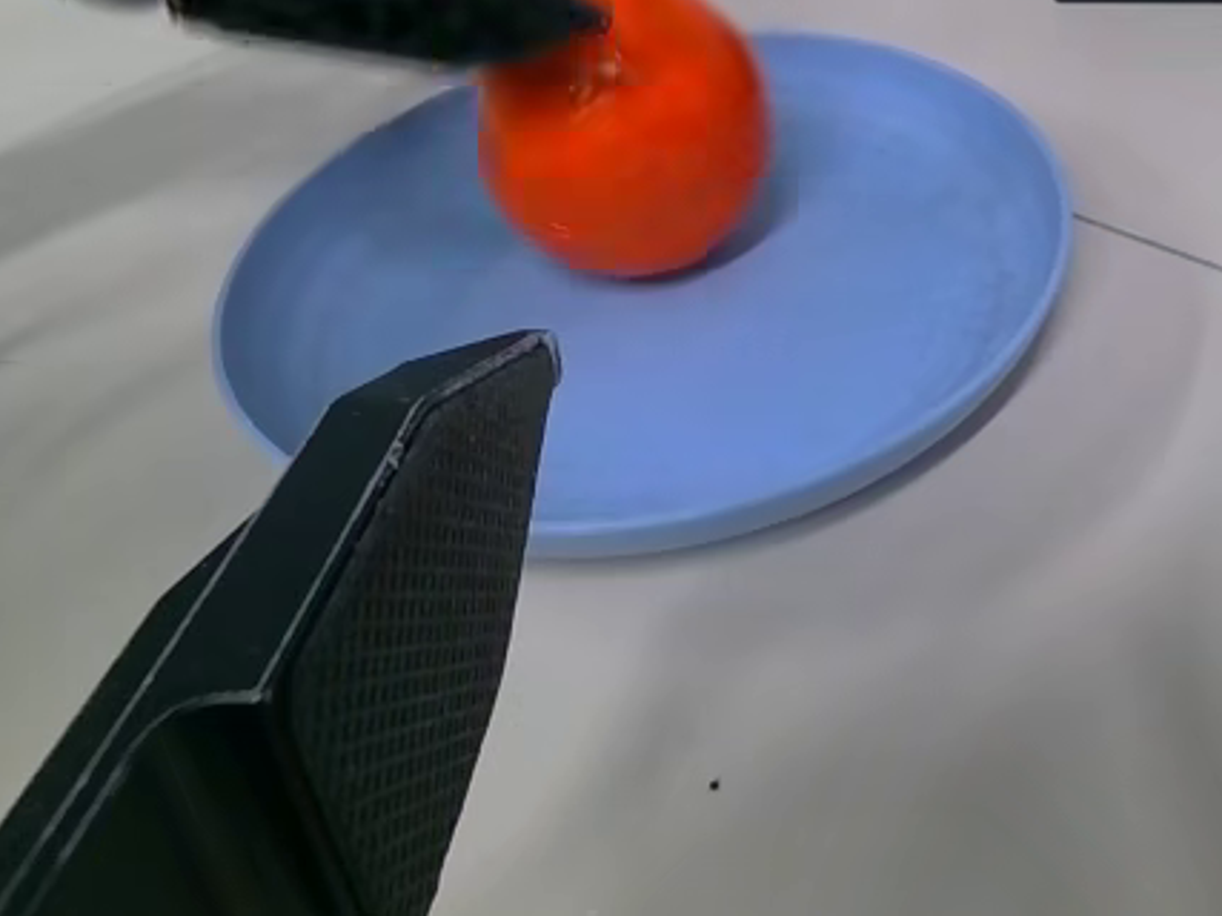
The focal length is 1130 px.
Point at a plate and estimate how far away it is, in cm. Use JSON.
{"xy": [871, 299], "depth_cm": 26.8}
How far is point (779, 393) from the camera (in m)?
0.247
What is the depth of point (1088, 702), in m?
0.187
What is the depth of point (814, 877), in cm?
16.9
